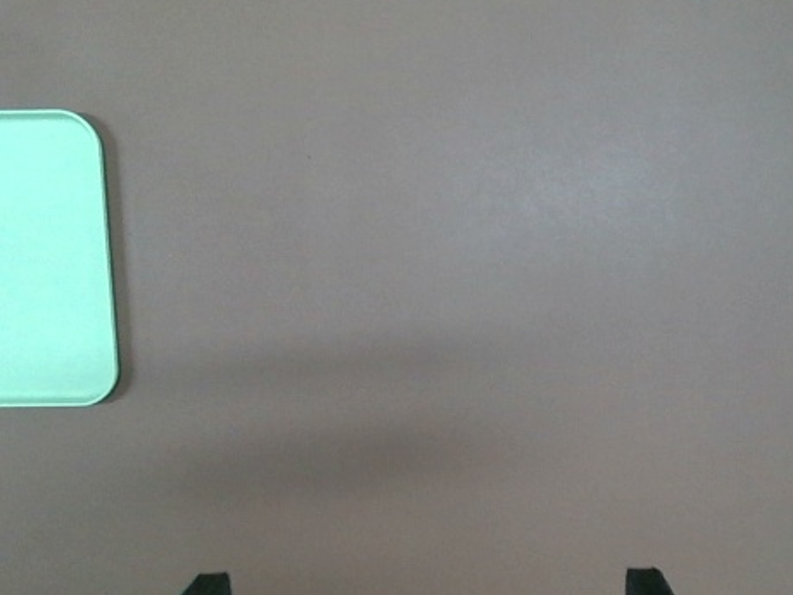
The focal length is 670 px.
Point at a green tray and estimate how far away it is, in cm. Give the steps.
Pixel: (14, 277)
Edges: (17, 111), (17, 405)
Span in the image = 405 − 111 = 294 px
Real span ≈ 26.7 cm
Distance = focal length × real span ÷ span in the image = 670 × 26.7 ÷ 294 = 60.8 cm
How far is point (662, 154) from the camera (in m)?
0.595
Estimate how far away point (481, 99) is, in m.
0.590
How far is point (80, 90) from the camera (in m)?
0.590
